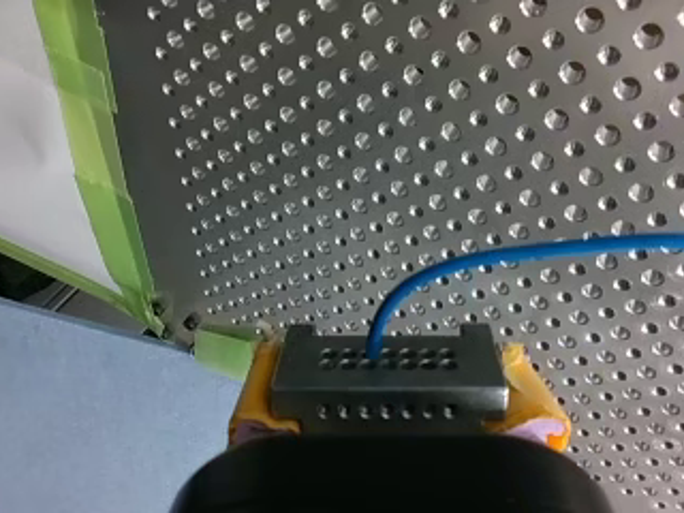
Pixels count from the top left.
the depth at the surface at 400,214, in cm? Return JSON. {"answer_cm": 32.6}
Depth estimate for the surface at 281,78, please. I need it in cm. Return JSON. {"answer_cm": 30.0}
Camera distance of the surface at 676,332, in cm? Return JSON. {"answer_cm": 28.7}
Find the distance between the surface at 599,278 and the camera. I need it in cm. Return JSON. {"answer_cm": 28.8}
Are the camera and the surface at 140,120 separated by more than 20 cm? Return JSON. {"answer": true}
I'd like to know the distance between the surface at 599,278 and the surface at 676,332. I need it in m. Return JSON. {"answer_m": 0.043}
